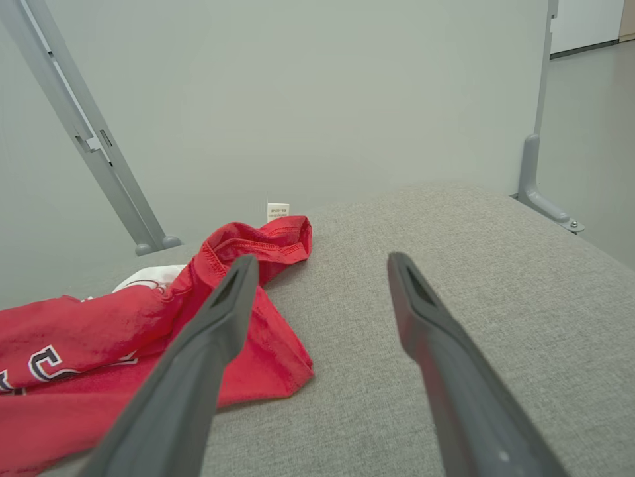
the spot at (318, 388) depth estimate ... 22.3 cm
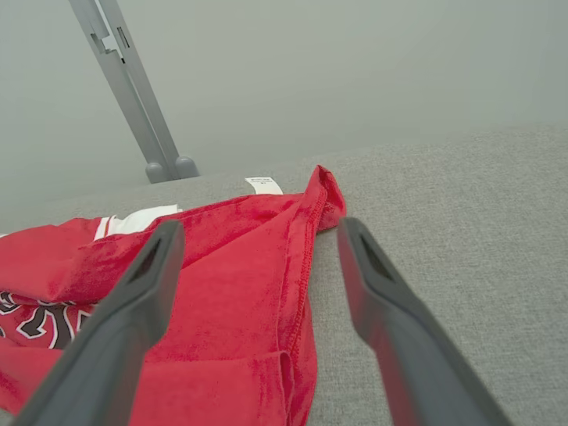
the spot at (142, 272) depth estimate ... 8.7 cm
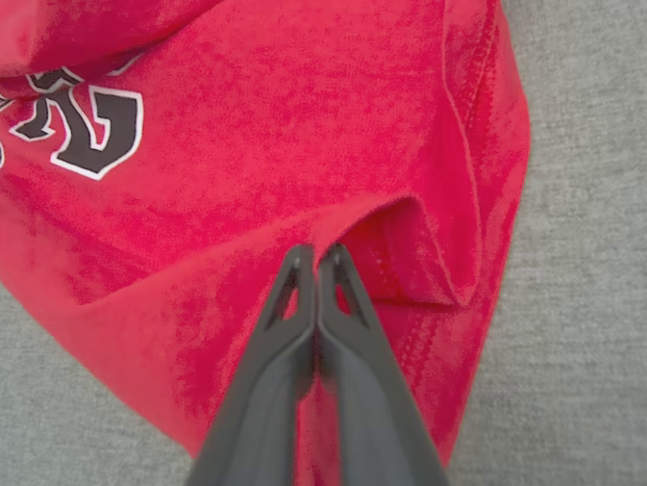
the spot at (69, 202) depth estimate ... 18.9 cm
